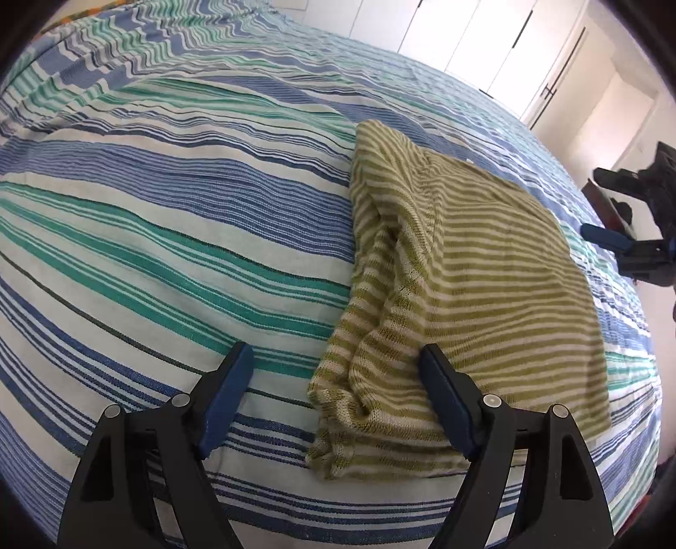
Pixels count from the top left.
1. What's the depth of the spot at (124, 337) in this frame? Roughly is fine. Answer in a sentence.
The camera is separated from the spot at (124, 337) by 8 cm.
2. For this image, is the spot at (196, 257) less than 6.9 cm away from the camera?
no
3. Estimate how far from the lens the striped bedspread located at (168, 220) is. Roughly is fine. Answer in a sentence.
From the viewpoint of this photo, the striped bedspread located at (168, 220) is 12 cm away.
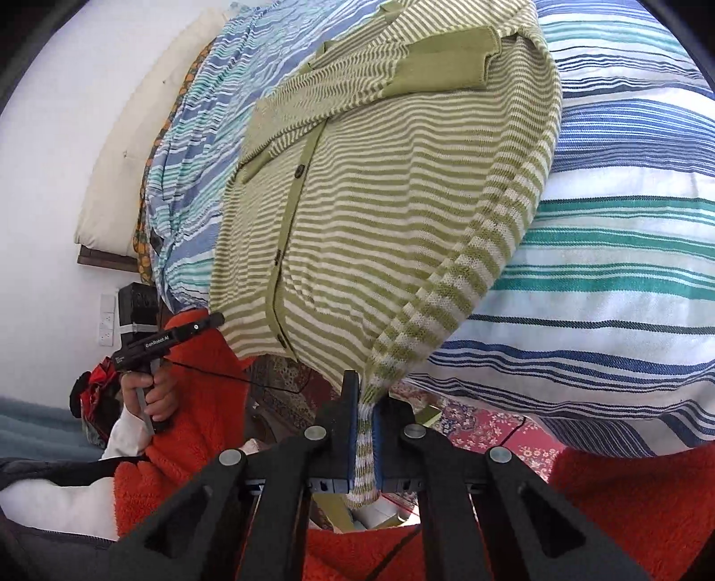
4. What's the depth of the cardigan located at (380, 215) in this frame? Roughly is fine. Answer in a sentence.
The camera is separated from the cardigan located at (380, 215) by 15 cm.
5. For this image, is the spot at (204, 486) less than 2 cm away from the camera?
no
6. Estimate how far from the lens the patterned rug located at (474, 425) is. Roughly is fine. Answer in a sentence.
From the viewpoint of this photo, the patterned rug located at (474, 425) is 55 cm away.
